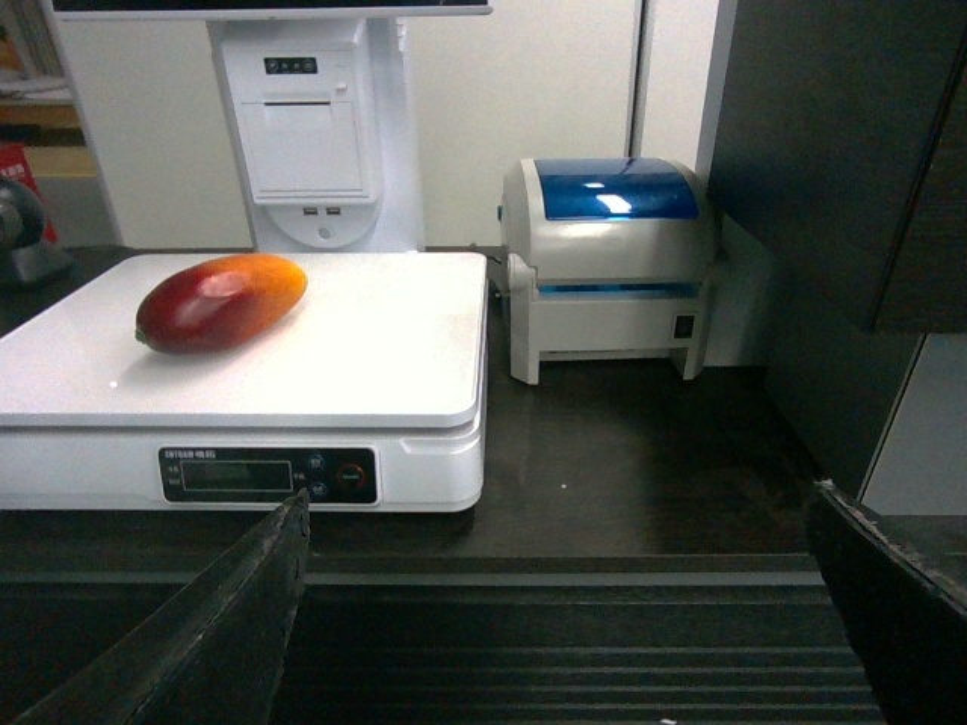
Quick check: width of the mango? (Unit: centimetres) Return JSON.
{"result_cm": 6.0}
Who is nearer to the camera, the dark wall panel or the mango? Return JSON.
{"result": "dark wall panel"}
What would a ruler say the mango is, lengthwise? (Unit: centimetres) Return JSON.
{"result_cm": 11.4}
